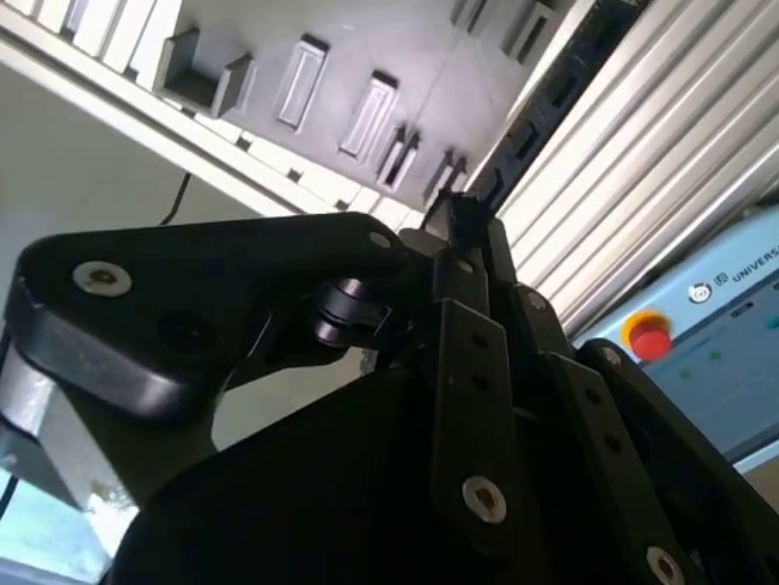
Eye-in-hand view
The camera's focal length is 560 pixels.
From this photo, how wide is the red button? Give it in inches. Use a full sentence.
The width of the red button is 1.1 inches.

What is the depth value of the red button? Give it in inches. Use a full sentence.
The camera sees the red button at a depth of 15.9 inches.

